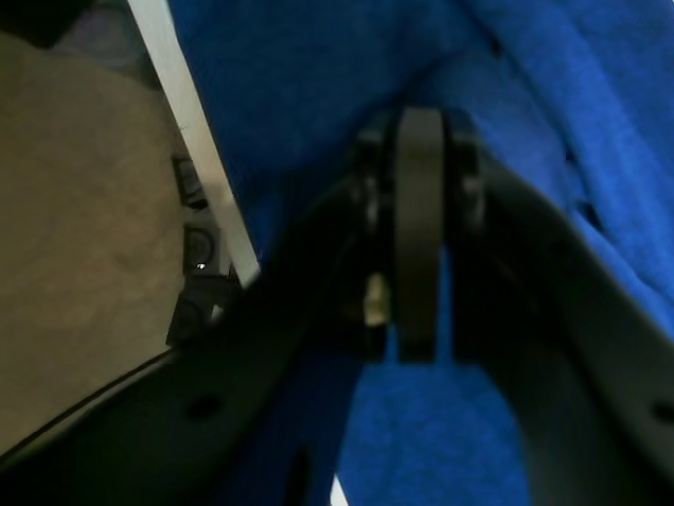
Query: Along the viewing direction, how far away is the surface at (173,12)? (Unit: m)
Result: 0.288 m
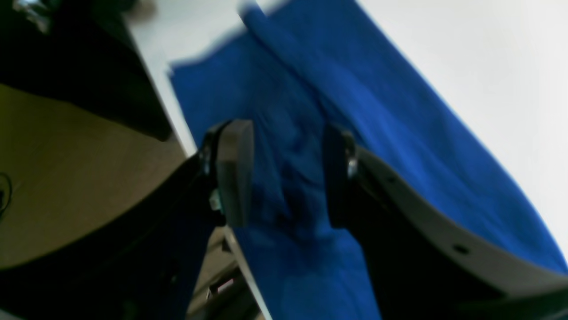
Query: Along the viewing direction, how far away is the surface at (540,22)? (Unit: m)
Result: 0.208 m
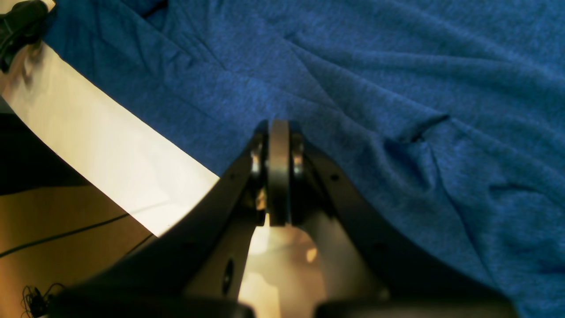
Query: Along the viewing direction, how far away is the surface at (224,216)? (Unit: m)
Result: 0.067 m
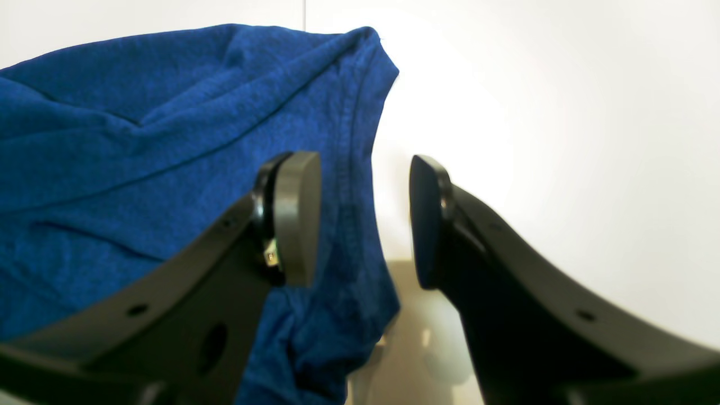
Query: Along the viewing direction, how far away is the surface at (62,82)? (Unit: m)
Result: 0.169 m
